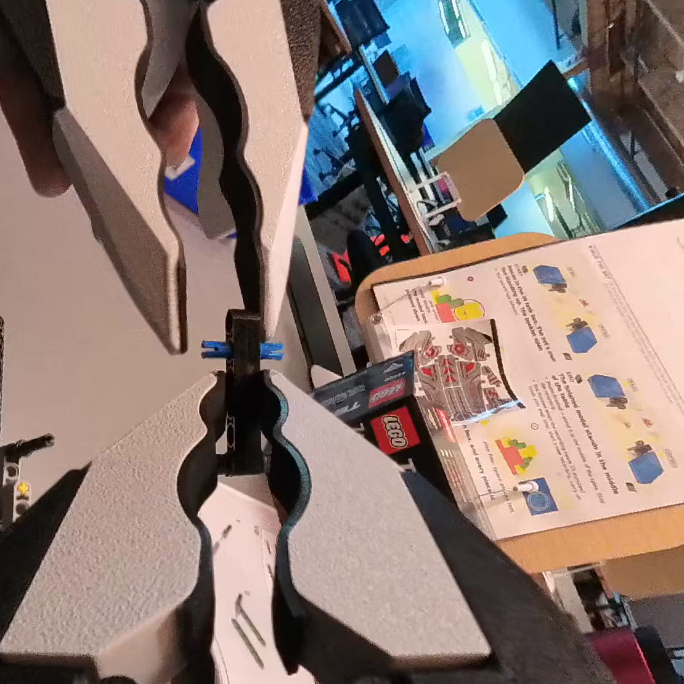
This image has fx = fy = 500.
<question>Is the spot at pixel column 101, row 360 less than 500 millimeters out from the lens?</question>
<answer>yes</answer>
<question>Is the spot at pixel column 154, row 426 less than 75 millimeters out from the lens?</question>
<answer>no</answer>
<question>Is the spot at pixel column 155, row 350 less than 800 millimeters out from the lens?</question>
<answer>yes</answer>
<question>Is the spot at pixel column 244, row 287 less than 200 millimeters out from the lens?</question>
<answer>yes</answer>
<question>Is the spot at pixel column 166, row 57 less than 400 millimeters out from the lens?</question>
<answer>yes</answer>
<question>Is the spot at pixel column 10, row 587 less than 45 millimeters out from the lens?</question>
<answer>no</answer>
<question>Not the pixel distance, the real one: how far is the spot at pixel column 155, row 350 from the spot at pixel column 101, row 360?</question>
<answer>59 millimeters</answer>
